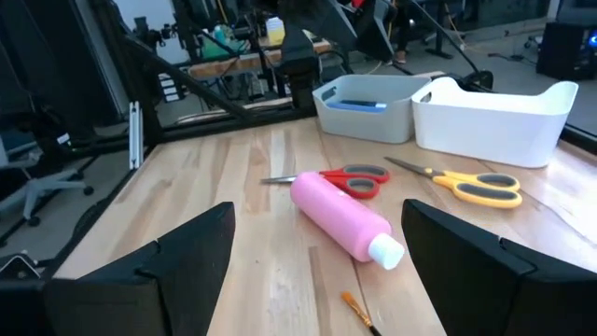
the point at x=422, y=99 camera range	0.504 m
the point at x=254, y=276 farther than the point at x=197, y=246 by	0.249 m
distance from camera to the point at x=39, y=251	1.889 m
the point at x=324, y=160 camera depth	0.518 m
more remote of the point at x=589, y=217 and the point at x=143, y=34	the point at x=143, y=34
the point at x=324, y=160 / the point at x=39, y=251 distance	2.226 m
